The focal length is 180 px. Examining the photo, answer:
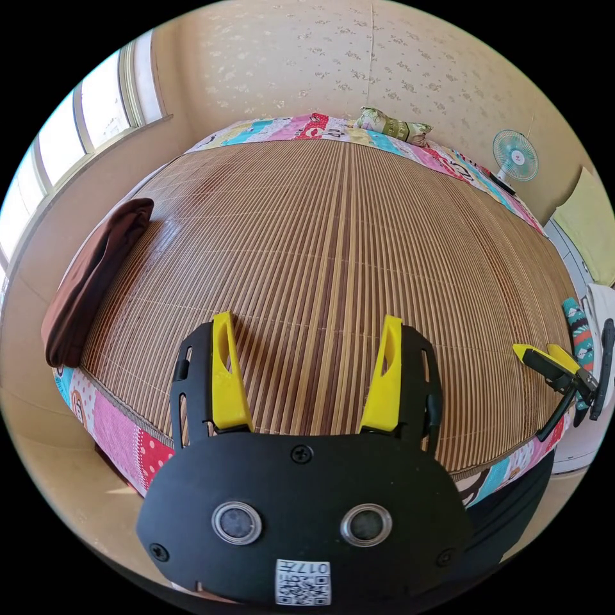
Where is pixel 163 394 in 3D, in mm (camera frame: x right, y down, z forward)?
(-188, 101, 171)

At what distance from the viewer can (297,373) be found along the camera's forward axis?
0.187m

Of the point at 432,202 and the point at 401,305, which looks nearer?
the point at 401,305

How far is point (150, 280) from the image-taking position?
0.245 metres

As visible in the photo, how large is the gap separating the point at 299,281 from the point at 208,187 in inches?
16.95

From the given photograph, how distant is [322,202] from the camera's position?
325mm

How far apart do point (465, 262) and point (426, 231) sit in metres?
0.104

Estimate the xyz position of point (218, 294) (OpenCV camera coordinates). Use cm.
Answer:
(-12.9, -2.9, 23.2)

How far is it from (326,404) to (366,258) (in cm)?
21.0

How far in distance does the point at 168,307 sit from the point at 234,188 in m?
0.339

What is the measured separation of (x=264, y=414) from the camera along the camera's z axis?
0.545 ft

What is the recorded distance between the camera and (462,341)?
20.6 centimetres

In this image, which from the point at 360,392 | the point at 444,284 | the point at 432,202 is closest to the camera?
the point at 360,392

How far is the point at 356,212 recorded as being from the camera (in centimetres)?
31.3

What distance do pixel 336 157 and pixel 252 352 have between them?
633 millimetres

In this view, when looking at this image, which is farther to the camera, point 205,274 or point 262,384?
point 205,274

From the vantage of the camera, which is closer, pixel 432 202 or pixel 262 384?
pixel 262 384

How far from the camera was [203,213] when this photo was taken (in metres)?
0.322

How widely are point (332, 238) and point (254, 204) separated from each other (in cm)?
19.0

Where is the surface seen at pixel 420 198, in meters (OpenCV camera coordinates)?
(0.298, -0.315, 0.374)

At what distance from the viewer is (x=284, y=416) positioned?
0.545 feet

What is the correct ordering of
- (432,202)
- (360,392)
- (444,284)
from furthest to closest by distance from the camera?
(432,202) > (444,284) > (360,392)

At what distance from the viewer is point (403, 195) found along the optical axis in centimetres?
37.1
